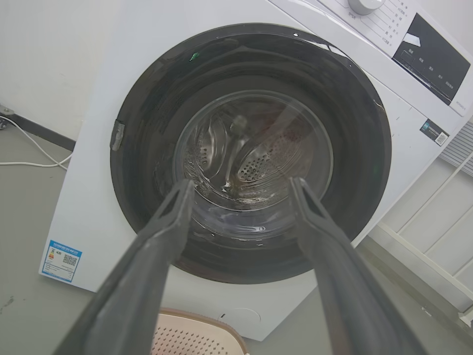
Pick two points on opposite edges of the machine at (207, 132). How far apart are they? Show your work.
Physical size ≈ 60.7 cm
Endpoints: (92, 97), (403, 192)
Size in the image = √((403 − 92)² + (192 − 97)²) = 325 px
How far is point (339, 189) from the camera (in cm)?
46.9
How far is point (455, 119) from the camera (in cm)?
45.4
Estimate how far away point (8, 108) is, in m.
0.930
